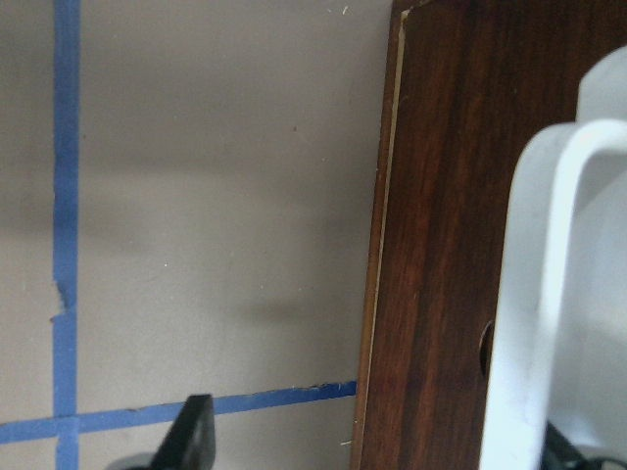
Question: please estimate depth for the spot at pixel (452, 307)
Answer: 8.3 in.

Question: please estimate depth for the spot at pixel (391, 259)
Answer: 10.0 in.

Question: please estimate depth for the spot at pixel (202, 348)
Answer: 9.5 in.

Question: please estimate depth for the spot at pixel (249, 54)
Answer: 9.2 in.

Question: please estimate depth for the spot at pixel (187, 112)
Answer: 8.8 in.

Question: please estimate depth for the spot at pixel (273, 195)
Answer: 9.8 in.

